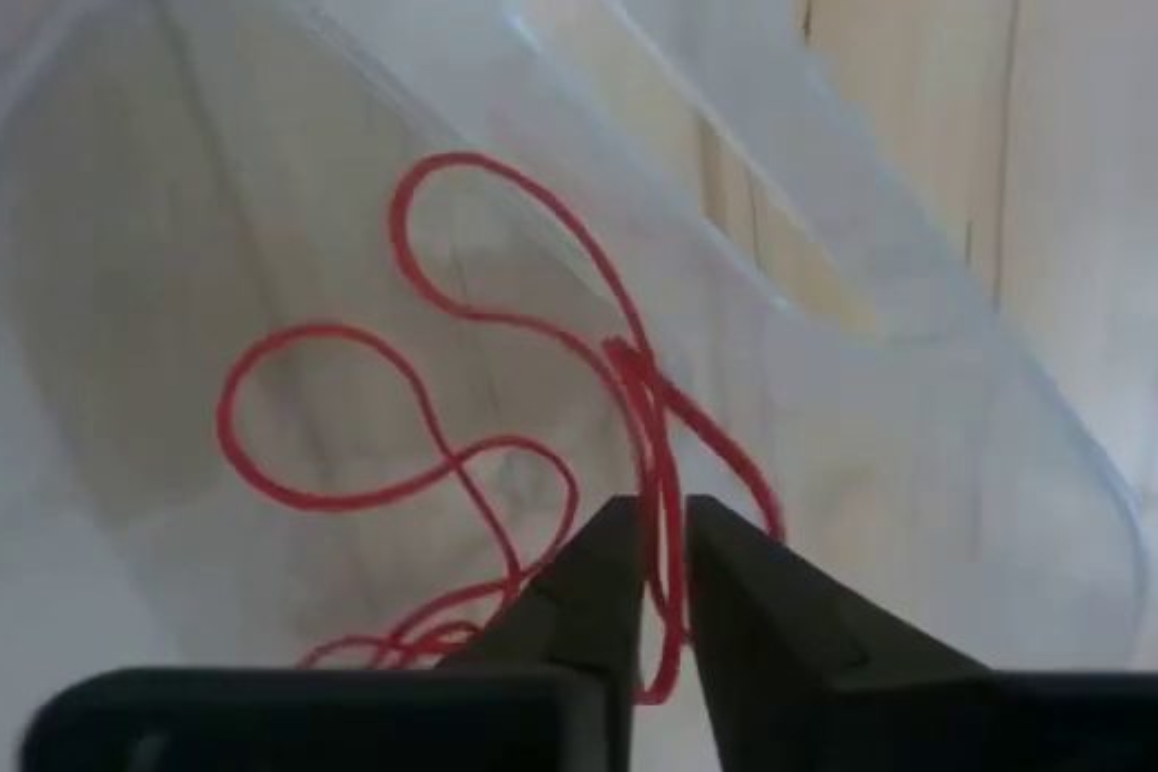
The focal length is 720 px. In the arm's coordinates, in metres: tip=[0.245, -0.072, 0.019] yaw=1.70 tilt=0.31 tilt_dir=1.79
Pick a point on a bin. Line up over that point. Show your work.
Bin: pixel (947, 417)
Where the gripper would land: (593, 439)
Gap right in the image ≈ 0.092 m
Gap up in the image ≈ -0.008 m (as if seen from straight overhead; perspective puts the point's pixel above the landing spot)
Image right, in the arm's axes = (cos(yaw), sin(yaw)) = (cos(1.70), sin(1.70)) = (-0.129, 0.992)
Image up, in the arm's axes = (-sin(yaw), cos(yaw)) = (-0.992, -0.129)
Move = gap right * image right + gap up * image up = 0.092 * (-0.129, 0.992) + (-0.008) * (-0.992, -0.129) = (-0.004, 0.092) m
New position = tip + move = (0.245, -0.072) + (-0.004, 0.092) = (0.241, 0.020) m
Distance to move = sqrt((-0.004)^2 + 0.092^2) = 0.092 m
Lined up before moving (within 0.02 m)? 0.092 >= 0.02, so no
